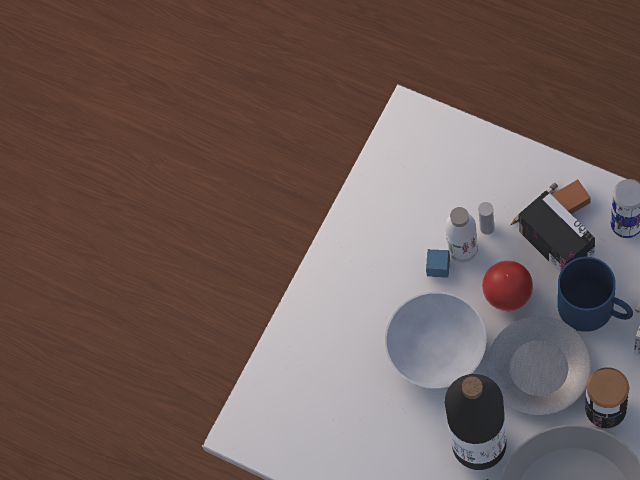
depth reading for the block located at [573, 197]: 324 cm
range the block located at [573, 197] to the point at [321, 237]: 43 cm
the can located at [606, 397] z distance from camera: 301 cm
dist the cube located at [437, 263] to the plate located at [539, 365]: 24 cm
